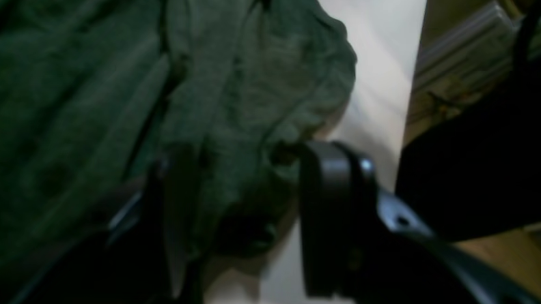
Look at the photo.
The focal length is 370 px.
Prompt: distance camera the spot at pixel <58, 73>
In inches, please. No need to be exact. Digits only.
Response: 7

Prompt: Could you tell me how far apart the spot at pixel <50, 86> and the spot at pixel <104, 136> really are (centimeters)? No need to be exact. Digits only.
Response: 3

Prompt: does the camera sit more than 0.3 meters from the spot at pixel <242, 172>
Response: nope

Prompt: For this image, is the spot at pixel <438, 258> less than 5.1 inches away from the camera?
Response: yep

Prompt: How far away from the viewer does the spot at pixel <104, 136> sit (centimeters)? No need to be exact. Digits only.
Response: 17

